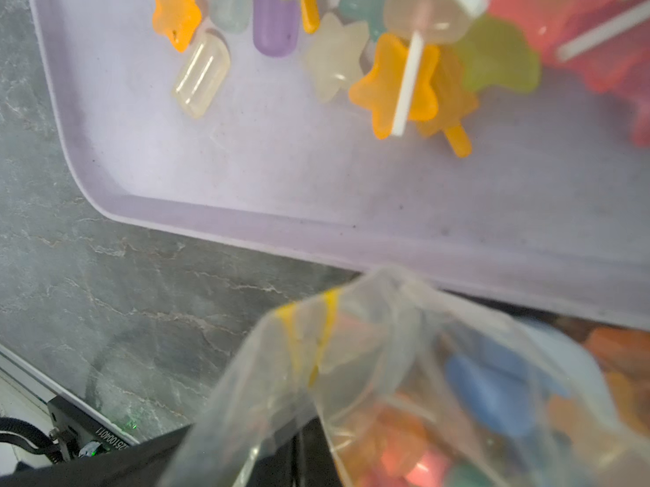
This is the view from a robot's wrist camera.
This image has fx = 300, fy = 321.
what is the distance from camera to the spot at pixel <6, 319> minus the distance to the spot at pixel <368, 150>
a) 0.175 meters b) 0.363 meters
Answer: a
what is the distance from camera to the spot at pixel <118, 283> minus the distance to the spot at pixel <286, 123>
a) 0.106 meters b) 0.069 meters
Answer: b
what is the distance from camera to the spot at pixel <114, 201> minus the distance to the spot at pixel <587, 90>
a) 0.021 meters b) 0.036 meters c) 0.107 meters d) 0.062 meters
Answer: d
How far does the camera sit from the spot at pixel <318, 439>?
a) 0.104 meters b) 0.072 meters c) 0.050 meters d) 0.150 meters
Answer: b
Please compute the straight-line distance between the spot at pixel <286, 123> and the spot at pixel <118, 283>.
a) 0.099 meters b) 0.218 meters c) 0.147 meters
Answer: c
